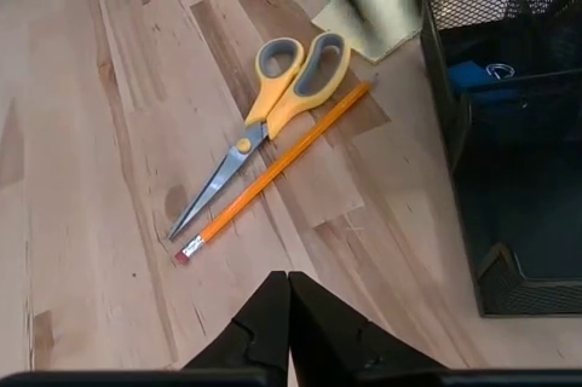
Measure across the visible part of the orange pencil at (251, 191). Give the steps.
Real size ≈ 17.5 cm
Edge pixels: (178, 261), (368, 81)
Size in the image = √((368 - 178)² + (261 - 81)²) = 262 px
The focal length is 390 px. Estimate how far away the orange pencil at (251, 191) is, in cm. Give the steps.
Distance from the camera = focal length · real size / size in the image = 390 · 17.5 / 262 = 26.0 cm
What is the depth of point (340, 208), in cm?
23.2
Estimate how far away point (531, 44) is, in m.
0.243
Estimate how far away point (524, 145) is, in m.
0.216
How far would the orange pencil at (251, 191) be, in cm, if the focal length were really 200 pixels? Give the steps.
Distance from the camera = focal length · real size / size in the image = 200 · 17.5 / 262 = 13.4 cm
